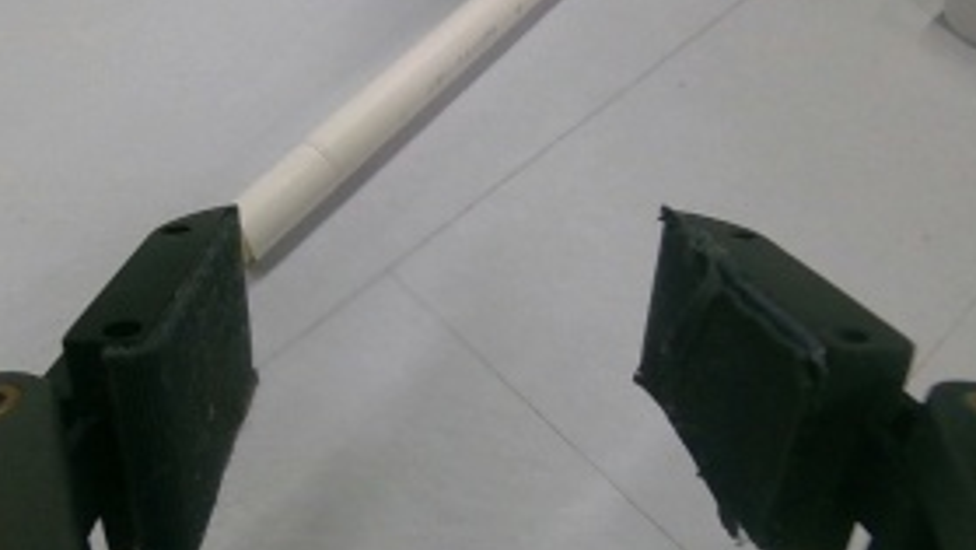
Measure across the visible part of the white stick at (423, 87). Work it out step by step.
True size: about 1.3 cm
Edge pixels: (400, 61), (438, 103)
Apparent size = sqrt((438 - 400)^2 + (103 - 61)^2) = 57 px
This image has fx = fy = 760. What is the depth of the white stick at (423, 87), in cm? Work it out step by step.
Depth = focal length * true size / apparent size = 760 * 1.3 / 57 = 17.3 cm
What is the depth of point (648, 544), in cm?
14.0
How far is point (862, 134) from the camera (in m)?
0.188
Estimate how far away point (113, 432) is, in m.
0.079
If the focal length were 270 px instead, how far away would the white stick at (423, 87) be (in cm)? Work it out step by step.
Depth = focal length * true size / apparent size = 270 * 1.3 / 57 = 6.2 cm
